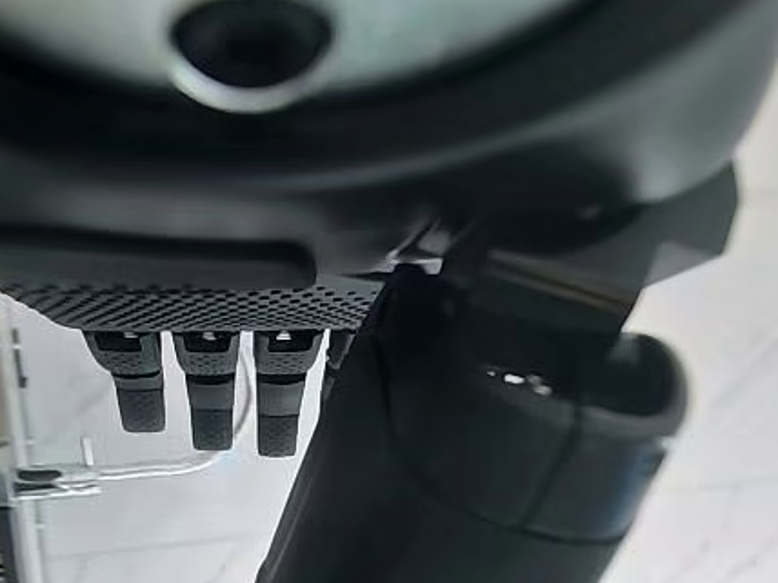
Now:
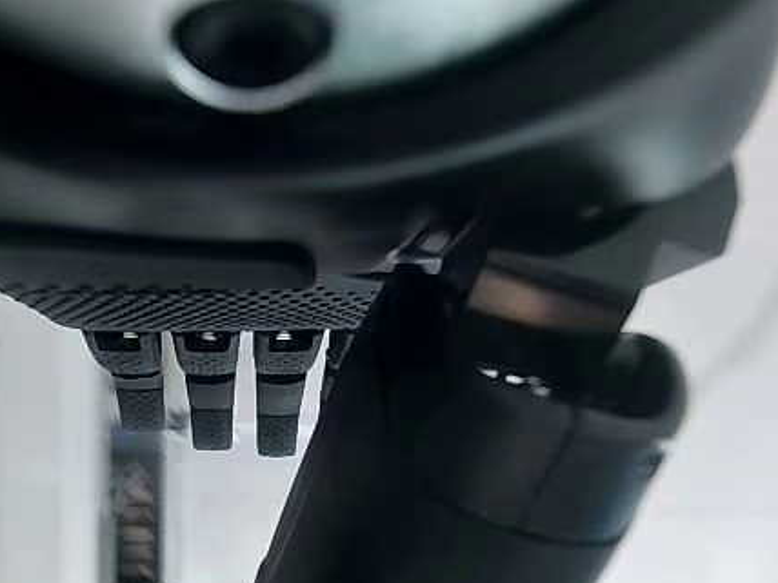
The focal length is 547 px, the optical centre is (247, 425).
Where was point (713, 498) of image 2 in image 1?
hidden
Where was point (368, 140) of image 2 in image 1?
on the gripper
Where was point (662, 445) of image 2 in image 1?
on the gripper
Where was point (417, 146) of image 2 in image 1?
on the gripper
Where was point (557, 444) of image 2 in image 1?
on the gripper
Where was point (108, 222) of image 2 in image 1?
on the gripper
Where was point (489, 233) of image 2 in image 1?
on the gripper
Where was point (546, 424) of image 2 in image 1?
on the gripper
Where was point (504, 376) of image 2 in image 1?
on the gripper
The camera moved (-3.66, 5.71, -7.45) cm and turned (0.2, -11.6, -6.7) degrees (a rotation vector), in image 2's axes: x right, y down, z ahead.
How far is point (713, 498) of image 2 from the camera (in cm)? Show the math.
Same point in image 1: hidden, so can't triangulate
Estimated depth: about 78.5 cm
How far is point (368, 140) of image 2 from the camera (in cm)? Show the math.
Same point in image 1: it moves with the camera, so can't triangulate
Estimated depth: about 4.6 cm
